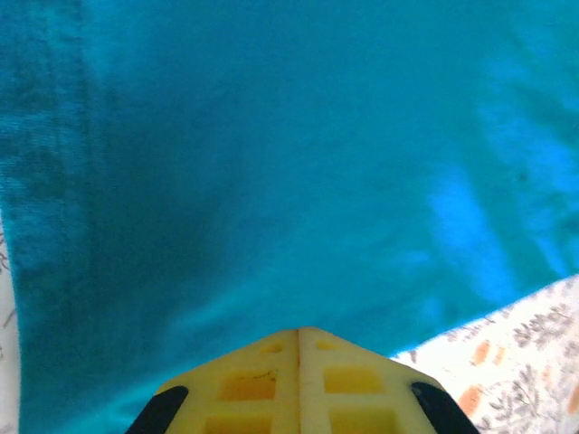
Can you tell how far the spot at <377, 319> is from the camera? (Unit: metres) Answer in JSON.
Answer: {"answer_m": 0.158}
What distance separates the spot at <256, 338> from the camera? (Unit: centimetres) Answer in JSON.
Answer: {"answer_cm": 12.9}
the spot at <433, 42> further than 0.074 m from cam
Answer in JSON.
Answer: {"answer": true}
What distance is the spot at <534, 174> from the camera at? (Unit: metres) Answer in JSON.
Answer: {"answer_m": 0.214}
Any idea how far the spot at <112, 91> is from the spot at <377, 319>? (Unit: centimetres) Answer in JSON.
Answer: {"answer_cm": 13.4}
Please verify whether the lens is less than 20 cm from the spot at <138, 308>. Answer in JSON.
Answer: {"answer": true}
